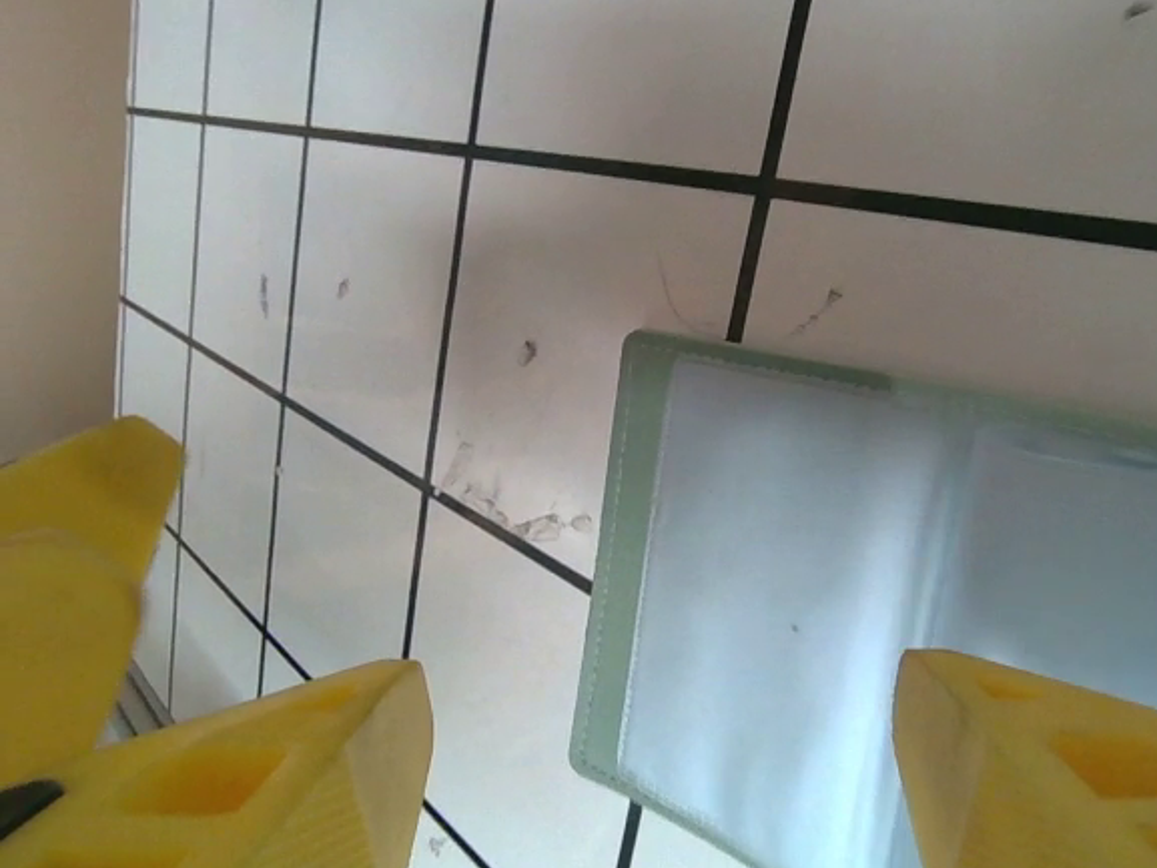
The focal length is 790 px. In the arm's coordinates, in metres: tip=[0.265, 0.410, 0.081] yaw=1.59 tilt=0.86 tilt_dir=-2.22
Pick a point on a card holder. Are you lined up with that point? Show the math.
Card holder: pixel (803, 578)
Where the gripper would land if lowered vertically: (906, 598)
Offset right in the image ≈ -0.021 m
Offset up in the image ≈ 0.001 m
Image right, in the arm's axes = (cos(yaw), sin(yaw)) = (cos(1.59), sin(1.59)) = (-0.019, 1.000)
Image up, in the arm's axes = (-sin(yaw), cos(yaw)) = (-1.000, -0.019)
Move = offset right × image right + offset up × image up = -0.021 × (-0.019, 1.000) + 0.001 × (-1.000, -0.019) = (-0.001, -0.021) m
Goal = tip + move = (0.265, 0.410) + (-0.001, -0.021) = (0.264, 0.389) m
Length of the move = √((-0.001)² + (-0.021)²) = 0.021 m
Lined up (within 0.02 m)? 0.021 ≥ 0.02, so no
